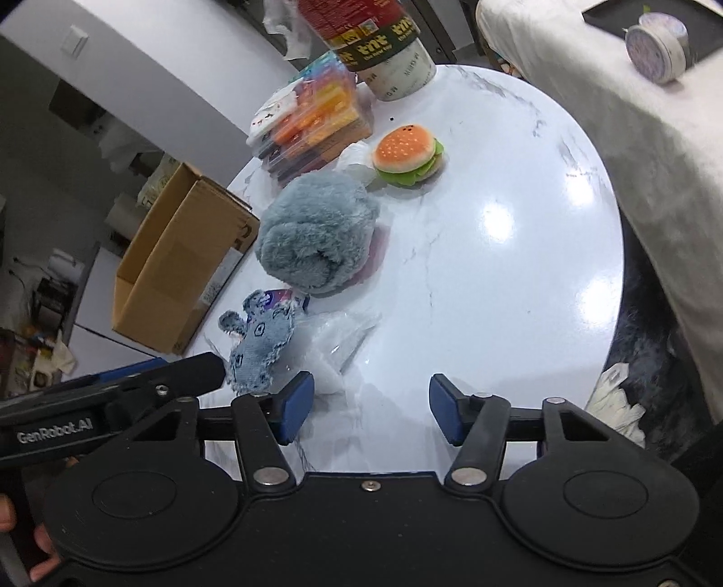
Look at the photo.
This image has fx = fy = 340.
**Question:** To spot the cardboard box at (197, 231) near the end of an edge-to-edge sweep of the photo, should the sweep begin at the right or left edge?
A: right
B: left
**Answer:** A: right

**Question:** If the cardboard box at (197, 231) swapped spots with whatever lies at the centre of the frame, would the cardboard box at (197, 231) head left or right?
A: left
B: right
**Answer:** B: right

